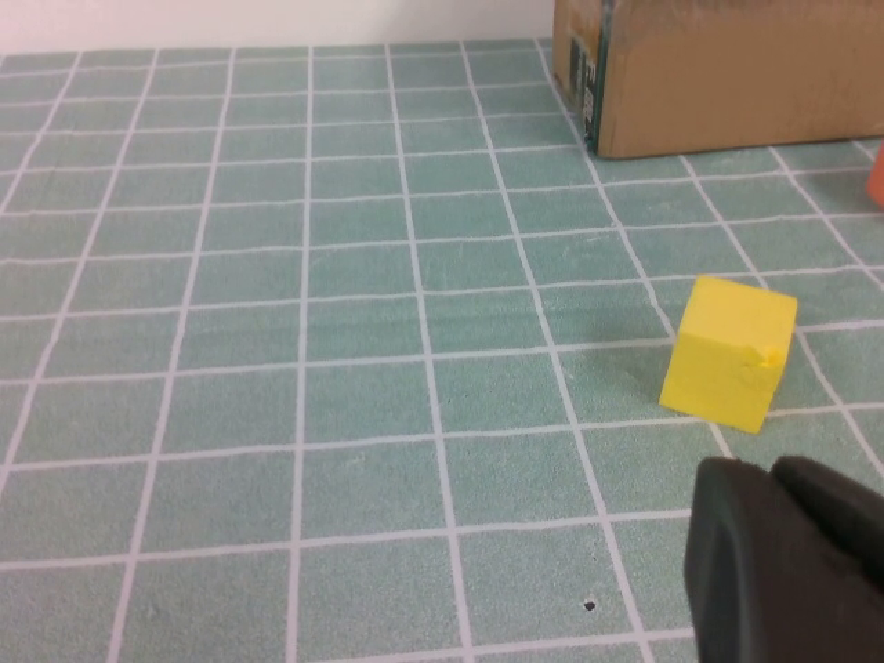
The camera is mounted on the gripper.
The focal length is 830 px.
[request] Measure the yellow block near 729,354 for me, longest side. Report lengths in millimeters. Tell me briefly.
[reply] Around 49 mm long.
